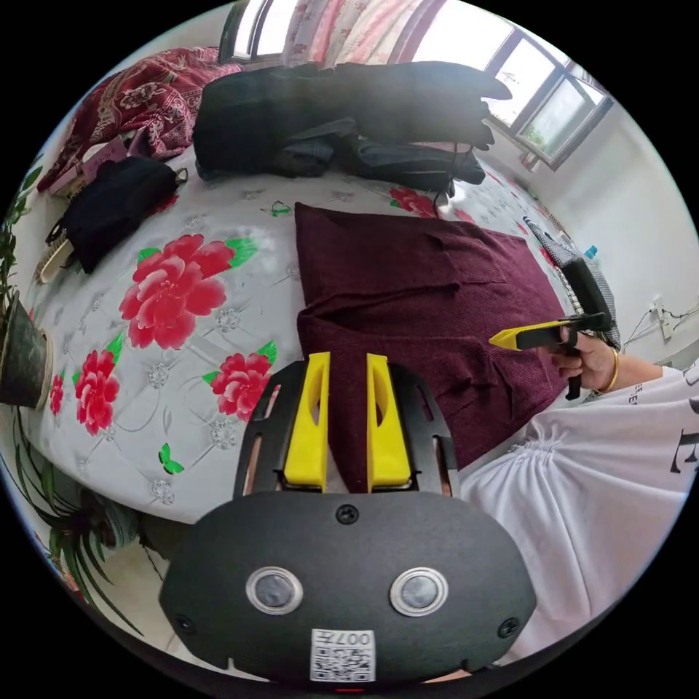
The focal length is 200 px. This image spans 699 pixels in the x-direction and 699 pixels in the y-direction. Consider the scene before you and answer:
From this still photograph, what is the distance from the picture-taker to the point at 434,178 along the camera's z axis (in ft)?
1.28

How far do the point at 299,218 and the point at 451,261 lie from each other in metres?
0.27

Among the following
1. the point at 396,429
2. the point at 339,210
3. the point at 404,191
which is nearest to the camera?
the point at 396,429

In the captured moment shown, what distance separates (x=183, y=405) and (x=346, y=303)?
22.8 centimetres

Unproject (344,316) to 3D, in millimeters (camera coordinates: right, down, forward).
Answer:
(-8, -48, 245)

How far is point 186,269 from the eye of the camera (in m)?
0.22

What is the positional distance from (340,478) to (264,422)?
16.1cm

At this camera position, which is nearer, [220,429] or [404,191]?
[220,429]

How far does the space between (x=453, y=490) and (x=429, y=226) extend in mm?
433

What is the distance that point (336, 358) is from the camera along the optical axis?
0.760 ft

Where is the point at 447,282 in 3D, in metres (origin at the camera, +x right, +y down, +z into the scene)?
(0.160, -0.122, 0.307)

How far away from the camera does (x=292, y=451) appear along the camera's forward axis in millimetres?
68

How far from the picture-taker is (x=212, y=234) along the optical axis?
0.25 metres

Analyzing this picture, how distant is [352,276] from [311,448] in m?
0.23

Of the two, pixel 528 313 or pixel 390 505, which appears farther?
pixel 528 313

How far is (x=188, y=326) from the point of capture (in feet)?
0.67

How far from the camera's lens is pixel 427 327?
27.1 cm

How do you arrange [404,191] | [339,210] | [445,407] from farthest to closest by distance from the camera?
1. [404,191]
2. [339,210]
3. [445,407]

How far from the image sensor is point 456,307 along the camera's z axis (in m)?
0.30

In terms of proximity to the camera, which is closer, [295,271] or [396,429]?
[396,429]

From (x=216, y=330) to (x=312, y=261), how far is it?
0.15m

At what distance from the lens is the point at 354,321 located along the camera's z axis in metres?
0.25

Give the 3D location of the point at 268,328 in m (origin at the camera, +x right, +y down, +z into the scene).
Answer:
(-0.098, -0.033, 0.229)
